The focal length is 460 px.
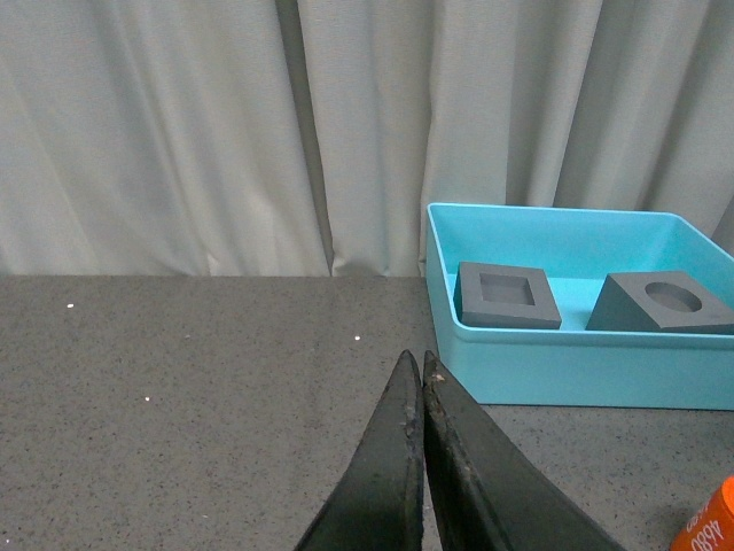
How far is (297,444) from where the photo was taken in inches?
15.52

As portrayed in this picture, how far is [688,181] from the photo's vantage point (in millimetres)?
575

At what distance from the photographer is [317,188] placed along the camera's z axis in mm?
553

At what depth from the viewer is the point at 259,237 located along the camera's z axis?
584 millimetres

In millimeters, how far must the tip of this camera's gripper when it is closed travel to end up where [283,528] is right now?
292

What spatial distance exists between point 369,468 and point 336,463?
0.339 m

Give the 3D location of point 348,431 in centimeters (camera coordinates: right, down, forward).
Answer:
(-1.6, 13.2, 40.7)

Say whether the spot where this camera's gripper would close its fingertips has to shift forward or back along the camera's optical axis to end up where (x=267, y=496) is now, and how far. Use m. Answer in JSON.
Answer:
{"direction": "forward", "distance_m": 0.252}

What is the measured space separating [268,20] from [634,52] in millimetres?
384

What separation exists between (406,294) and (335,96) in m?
0.249

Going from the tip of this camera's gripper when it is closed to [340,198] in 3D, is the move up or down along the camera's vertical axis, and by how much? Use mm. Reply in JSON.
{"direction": "up", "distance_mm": 115}

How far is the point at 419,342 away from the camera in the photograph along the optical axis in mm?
508

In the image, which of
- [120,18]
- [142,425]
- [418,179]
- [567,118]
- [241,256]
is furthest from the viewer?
[241,256]

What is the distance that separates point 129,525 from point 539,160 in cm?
53.7

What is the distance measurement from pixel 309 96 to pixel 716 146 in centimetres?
48.3

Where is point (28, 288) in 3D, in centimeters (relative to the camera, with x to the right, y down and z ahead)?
(-42.5, 0.8, 56.9)

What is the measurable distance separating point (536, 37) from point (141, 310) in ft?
1.744

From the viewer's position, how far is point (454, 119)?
19.43 inches

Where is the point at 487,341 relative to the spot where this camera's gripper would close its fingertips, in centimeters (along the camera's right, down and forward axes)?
(9.0, 3.0, 27.4)

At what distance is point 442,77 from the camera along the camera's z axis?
1.521 feet

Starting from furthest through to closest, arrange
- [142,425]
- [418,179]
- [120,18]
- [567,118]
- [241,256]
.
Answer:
[241,256], [418,179], [567,118], [120,18], [142,425]

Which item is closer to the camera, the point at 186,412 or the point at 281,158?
the point at 186,412

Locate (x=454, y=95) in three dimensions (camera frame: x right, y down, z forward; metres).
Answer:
(0.092, -0.195, 0.476)

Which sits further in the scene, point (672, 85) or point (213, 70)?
point (672, 85)

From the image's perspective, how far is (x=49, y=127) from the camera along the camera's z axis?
484mm

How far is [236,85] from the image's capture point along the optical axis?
0.476 meters
